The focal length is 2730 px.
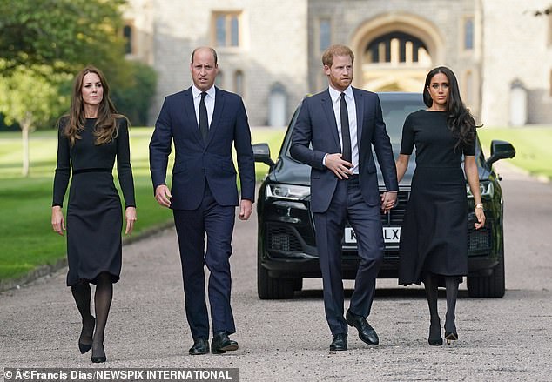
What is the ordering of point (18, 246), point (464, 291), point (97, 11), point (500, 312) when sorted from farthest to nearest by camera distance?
point (97, 11)
point (18, 246)
point (464, 291)
point (500, 312)

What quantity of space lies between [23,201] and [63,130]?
39.2m

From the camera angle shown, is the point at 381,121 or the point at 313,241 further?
the point at 313,241

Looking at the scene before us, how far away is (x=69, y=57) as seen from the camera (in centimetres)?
5723

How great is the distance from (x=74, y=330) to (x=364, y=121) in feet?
11.5

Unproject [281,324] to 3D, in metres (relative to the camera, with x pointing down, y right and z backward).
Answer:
(0.94, 0.04, -19.27)

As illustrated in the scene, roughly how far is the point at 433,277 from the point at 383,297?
5766 millimetres

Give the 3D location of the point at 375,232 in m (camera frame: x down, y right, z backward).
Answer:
(0.25, 0.61, -16.63)

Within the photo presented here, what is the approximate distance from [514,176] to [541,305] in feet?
170

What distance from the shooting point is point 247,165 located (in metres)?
16.5

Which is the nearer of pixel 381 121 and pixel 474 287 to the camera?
pixel 381 121

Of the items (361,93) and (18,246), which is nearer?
(361,93)

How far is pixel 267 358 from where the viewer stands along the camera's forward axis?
15.7 metres

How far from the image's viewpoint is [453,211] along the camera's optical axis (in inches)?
681

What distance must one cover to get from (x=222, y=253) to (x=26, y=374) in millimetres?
1998

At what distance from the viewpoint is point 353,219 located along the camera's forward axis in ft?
54.9

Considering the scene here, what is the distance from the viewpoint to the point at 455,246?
1723cm

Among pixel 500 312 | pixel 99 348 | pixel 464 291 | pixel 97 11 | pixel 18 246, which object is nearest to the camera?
pixel 99 348

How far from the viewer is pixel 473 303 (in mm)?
21889

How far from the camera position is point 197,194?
16.4 metres

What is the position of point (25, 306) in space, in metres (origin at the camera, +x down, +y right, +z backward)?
(0.96, -2.08, -22.68)

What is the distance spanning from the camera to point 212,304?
16.3 metres

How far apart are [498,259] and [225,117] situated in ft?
19.5
